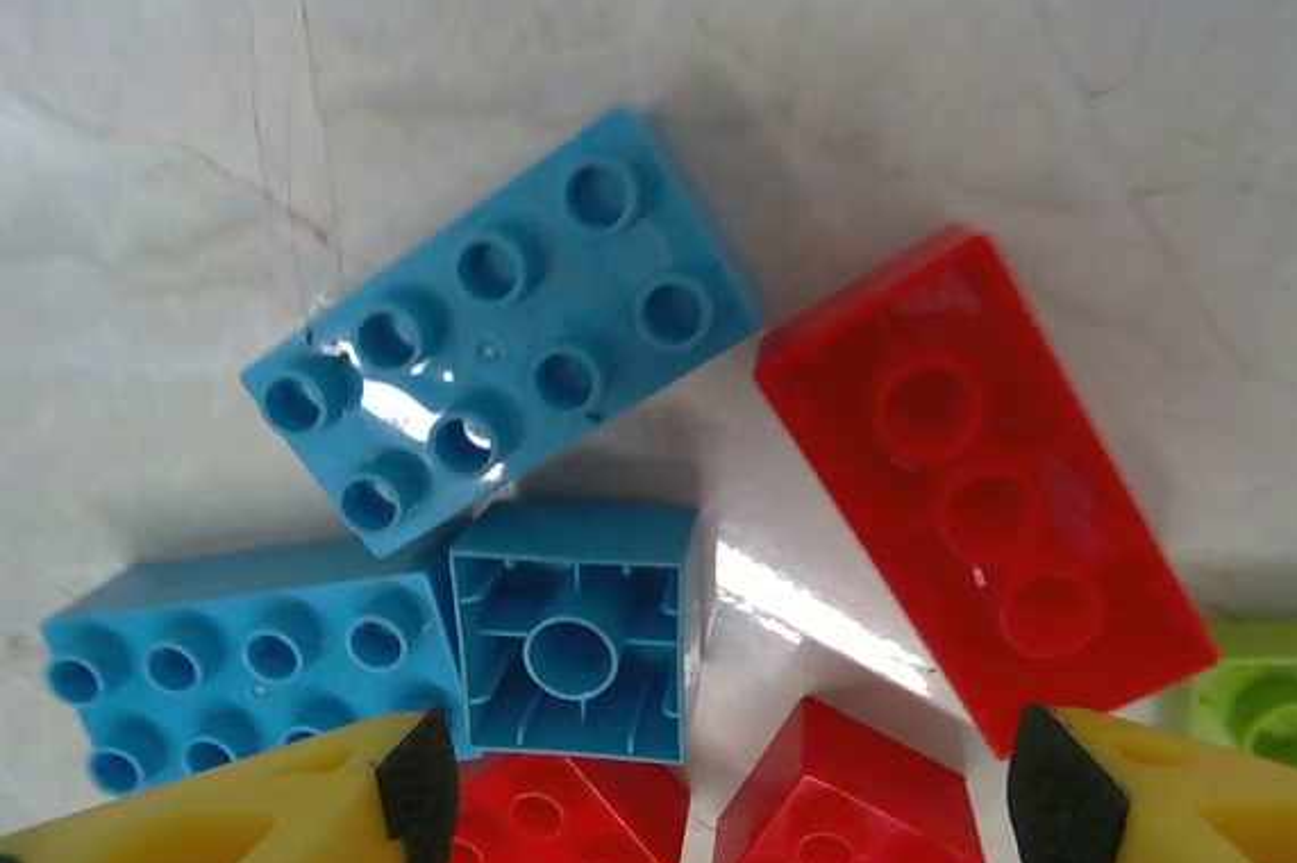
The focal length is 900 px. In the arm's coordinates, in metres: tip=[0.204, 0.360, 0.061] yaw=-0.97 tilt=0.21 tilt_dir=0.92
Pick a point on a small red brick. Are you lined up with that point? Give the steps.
Small red brick: pixel (846, 848)
Where the gripper would land: (749, 565)
Offset right in the picture: about 0.015 m
Offset up in the picture: about -0.036 m
Picture right, in the arm's axes = (cos(yaw), sin(yaw)) = (cos(-0.97), sin(-0.97)) = (0.565, -0.825)
Picture up, in the arm's axes = (-sin(yaw), cos(yaw)) = (0.825, 0.565)
Move = offset right * picture right + offset up * picture up = 0.015 * (0.565, -0.825) + (-0.036) * (0.825, 0.565) = (-0.021, -0.033) m
Target = tip + move = (0.204, 0.360) + (-0.021, -0.033) = (0.183, 0.327) m
Length of the move = sqrt((-0.021)^2 + (-0.033)^2) = 0.039 m
Lined up (within 0.02 m)? 0.039 >= 0.02, so no
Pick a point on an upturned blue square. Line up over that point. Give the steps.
Upturned blue square: pixel (571, 634)
Where the gripper would land: (749, 565)
Offset right in the picture: about -0.025 m
Offset up in the picture: about -0.005 m
Picture right, in the arm's axes = (cos(yaw), sin(yaw)) = (cos(-0.97), sin(-0.97)) = (0.565, -0.825)
Picture up, in the arm's axes = (-sin(yaw), cos(yaw)) = (0.825, 0.565)
Move = offset right * picture right + offset up * picture up = -0.025 * (0.565, -0.825) + (-0.005) * (0.825, 0.565) = (-0.018, 0.018) m
Target = tip + move = (0.204, 0.360) + (-0.018, 0.018) = (0.186, 0.378) m
Length of the move = sqrt((-0.018)^2 + 0.018^2) = 0.025 m
Lined up before the move (within 0.02 m)? 0.025 >= 0.02, so no
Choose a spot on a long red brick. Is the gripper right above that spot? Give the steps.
Long red brick: pixel (982, 473)
Where the gripper would land: (749, 565)
Offset right in the picture: about 0.030 m
Offset up in the picture: about 0.023 m
Picture right, in the arm's axes = (cos(yaw), sin(yaw)) = (cos(-0.97), sin(-0.97)) = (0.565, -0.825)
Picture up, in the arm's axes = (-sin(yaw), cos(yaw)) = (0.825, 0.565)
Move = offset right * picture right + offset up * picture up = 0.030 * (0.565, -0.825) + 0.023 * (0.825, 0.565) = (0.036, -0.012) m
Target = tip + move = (0.204, 0.360) + (0.036, -0.012) = (0.240, 0.348) m
Length of the move = sqrt(0.036^2 + (-0.012)^2) = 0.038 m
Lined up (within 0.02 m)? 0.038 >= 0.02, so no
